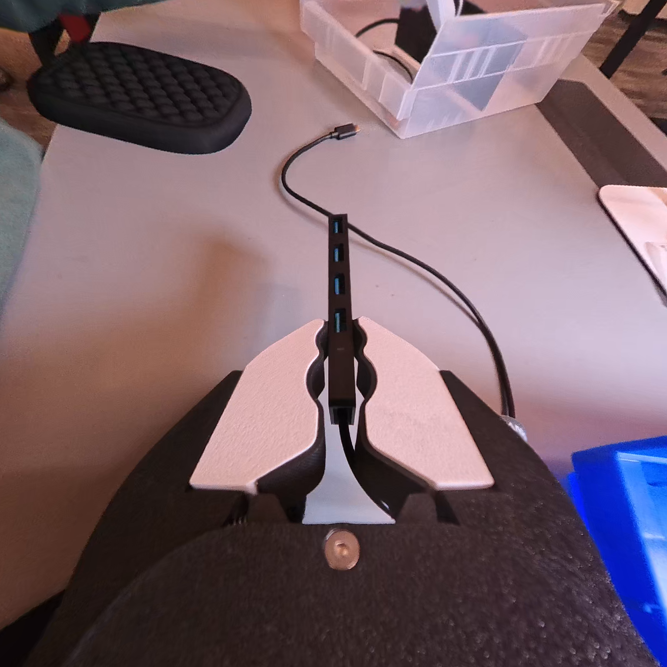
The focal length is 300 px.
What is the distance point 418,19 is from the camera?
1.271 feet

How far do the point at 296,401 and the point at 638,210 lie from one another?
17.92 inches

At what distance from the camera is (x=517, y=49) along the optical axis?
31.3 centimetres

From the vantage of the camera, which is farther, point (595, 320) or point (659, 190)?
point (659, 190)

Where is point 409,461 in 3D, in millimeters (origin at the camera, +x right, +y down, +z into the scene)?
(17, 29, 67)

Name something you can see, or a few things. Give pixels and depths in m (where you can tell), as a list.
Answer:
- black padded armrest [141,101]: 0.276 m
- blue bin [640,524]: 0.127 m
- slim black USB hub [339,278]: 0.146 m
- clear bin [468,74]
- grey table [179,216]: 0.247 m

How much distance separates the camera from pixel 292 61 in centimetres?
38.7

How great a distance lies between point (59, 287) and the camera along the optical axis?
0.20 meters

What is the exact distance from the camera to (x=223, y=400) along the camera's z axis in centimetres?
8.5

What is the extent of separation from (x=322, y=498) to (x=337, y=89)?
44.0cm

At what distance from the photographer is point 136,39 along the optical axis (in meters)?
0.36

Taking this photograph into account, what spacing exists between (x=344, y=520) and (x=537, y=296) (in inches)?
9.33

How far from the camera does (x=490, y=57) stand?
30.3 centimetres

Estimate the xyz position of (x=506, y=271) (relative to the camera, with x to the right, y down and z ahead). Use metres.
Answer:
(0.155, -0.055, 0.264)

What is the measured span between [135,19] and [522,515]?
1.978ft

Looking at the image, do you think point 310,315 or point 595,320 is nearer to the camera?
point 310,315

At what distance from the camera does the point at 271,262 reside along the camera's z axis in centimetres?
23.7

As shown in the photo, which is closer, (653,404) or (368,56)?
(653,404)
